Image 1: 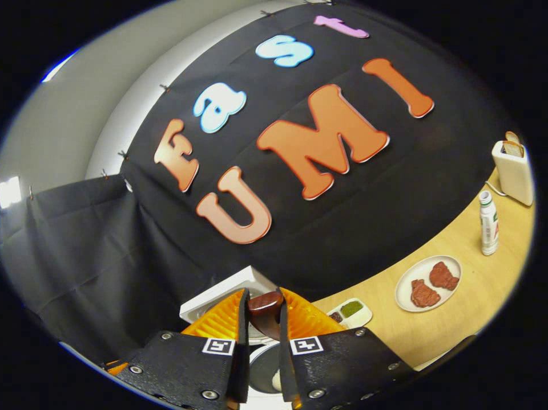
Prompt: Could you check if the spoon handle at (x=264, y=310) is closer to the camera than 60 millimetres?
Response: No

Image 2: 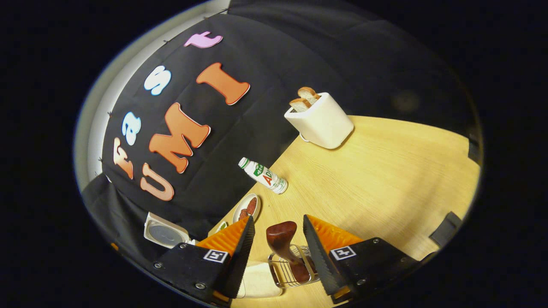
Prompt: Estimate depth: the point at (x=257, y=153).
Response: 787 millimetres

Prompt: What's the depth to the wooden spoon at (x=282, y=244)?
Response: 96 millimetres

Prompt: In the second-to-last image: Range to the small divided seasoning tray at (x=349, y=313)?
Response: 447 millimetres

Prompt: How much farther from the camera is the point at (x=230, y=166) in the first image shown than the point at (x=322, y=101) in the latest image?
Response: 396 millimetres

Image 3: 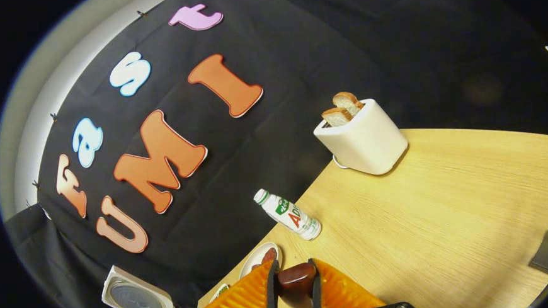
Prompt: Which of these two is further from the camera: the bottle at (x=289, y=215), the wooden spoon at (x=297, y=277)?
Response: The bottle

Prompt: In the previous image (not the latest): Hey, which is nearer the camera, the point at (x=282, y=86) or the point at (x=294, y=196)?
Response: The point at (x=294, y=196)

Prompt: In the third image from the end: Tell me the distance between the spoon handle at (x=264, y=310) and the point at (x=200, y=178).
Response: 762 millimetres

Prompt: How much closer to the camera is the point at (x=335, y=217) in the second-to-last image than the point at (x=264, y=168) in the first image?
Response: 420 millimetres

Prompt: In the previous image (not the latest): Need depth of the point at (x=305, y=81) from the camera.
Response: 680 millimetres

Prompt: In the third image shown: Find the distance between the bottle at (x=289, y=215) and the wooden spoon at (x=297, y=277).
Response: 320 millimetres

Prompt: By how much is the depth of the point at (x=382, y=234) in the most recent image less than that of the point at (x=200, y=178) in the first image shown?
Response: 477 millimetres

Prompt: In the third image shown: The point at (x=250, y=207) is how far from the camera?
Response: 799 millimetres

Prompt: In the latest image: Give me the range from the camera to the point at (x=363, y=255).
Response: 283 millimetres

